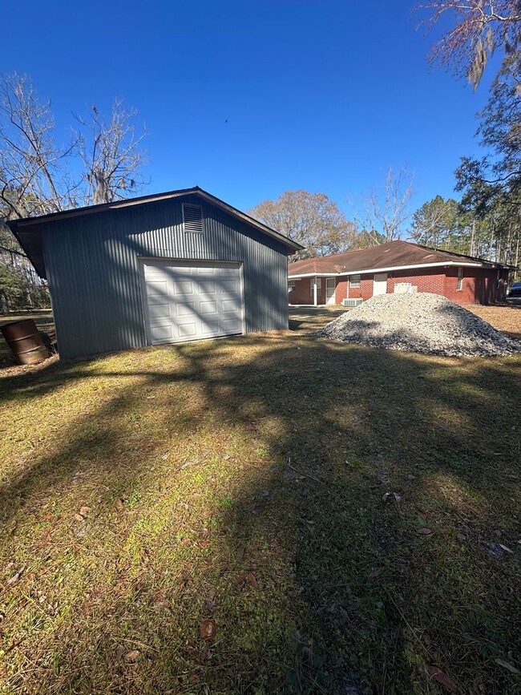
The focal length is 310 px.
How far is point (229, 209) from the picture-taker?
9.53 meters

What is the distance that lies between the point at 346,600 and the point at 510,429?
317cm

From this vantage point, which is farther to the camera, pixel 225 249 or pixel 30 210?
pixel 30 210

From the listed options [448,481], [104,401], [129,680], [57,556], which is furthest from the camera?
[104,401]

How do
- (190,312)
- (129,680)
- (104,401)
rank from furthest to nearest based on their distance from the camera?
(190,312) > (104,401) > (129,680)

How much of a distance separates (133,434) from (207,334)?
6.41m

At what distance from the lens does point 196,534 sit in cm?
219

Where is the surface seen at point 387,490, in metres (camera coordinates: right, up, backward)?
(1.06, -1.20, -2.56)

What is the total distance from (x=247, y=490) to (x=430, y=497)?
4.90 feet

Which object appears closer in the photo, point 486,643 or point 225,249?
point 486,643

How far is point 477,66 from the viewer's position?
10.5 metres

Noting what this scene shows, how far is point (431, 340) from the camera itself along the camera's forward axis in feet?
26.0

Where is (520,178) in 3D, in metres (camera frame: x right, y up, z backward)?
(12.47, 8.11, -14.71)

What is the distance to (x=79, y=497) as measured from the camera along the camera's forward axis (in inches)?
102

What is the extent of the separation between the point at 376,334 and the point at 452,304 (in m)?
2.77

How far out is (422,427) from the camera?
3674 millimetres

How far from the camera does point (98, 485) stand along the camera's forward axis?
2734 millimetres

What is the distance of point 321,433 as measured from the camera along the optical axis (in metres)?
3.58

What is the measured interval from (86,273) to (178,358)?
3107mm

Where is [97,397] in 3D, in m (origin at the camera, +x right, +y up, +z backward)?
(-2.65, -0.81, -4.99)

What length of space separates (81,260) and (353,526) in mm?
8069

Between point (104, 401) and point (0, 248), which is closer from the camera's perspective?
point (104, 401)

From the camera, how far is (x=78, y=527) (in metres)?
2.27
